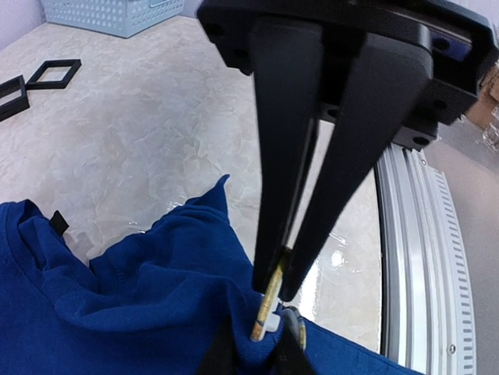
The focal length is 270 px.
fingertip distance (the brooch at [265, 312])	2.6 cm.
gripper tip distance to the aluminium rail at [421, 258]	25.8 cm.
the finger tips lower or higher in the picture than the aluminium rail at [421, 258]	Lower.
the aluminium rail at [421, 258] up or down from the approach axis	Down.
